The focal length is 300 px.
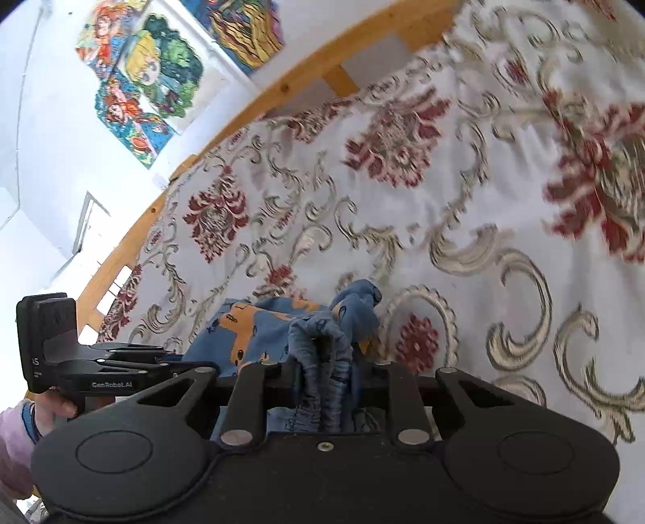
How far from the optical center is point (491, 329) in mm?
161

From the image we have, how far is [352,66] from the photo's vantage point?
1.688ft

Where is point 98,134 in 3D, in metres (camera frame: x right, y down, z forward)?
(-0.899, -0.566, 0.830)

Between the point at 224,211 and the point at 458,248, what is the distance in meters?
0.45

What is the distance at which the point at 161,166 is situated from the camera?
0.91 metres

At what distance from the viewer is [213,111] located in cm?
71.2

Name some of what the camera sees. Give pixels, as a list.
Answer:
- pants (250, 331)

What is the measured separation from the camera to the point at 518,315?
0.497 ft

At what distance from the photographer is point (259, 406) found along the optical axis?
68mm

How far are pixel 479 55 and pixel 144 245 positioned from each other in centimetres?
72.8

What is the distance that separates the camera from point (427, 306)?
203 mm

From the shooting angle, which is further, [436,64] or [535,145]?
[436,64]

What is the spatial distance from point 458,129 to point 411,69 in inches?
10.02

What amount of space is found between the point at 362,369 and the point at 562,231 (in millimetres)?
156

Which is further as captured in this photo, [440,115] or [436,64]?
[436,64]

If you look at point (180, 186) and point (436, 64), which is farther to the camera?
point (180, 186)

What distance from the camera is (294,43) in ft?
1.77

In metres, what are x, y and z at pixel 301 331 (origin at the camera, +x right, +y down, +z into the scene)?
(-0.009, 0.020, 0.111)
